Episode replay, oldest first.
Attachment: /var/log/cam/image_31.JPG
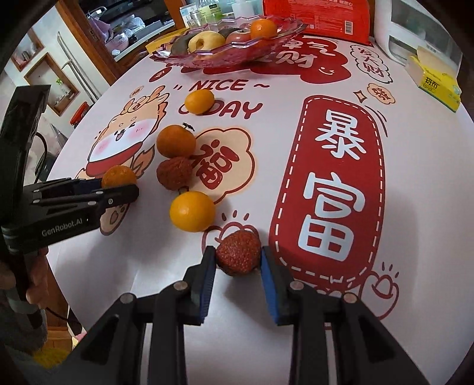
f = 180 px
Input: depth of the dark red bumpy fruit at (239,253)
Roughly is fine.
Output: Approximately 4 inches.
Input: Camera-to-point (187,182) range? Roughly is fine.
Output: Roughly 7 inches.
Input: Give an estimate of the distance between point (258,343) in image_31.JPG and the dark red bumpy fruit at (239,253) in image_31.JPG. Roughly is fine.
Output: Straight line: 3 inches.
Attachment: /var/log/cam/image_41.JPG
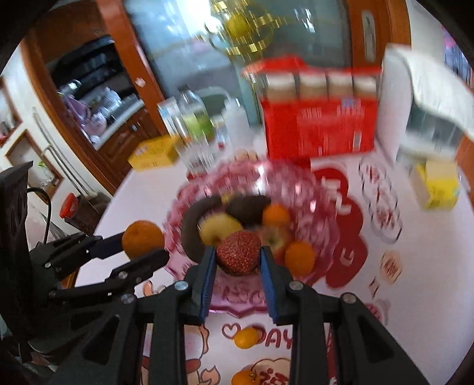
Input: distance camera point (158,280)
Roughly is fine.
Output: It's roughly 12 inches from the lens.
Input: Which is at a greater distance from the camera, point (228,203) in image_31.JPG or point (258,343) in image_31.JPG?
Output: Point (228,203) in image_31.JPG, I'd say.
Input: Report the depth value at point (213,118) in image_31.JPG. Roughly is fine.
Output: I'd say 8 inches.
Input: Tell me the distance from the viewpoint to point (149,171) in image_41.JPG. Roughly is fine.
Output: Point (149,171) in image_41.JPG sits about 21 inches away.
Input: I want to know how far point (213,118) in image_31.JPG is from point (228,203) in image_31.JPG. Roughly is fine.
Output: 4 inches or so.
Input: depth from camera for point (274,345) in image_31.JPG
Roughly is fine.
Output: Estimated at 4 inches.
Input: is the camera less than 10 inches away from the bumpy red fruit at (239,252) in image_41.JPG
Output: yes
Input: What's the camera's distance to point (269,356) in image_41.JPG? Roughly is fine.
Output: Depth: 8 inches.
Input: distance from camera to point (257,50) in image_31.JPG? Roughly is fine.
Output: Roughly 7 inches from the viewpoint.
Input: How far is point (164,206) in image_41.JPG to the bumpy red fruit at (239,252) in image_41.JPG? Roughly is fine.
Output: roughly 14 inches
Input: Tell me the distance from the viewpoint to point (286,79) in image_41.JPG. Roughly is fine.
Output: Point (286,79) in image_41.JPG sits about 11 inches away.
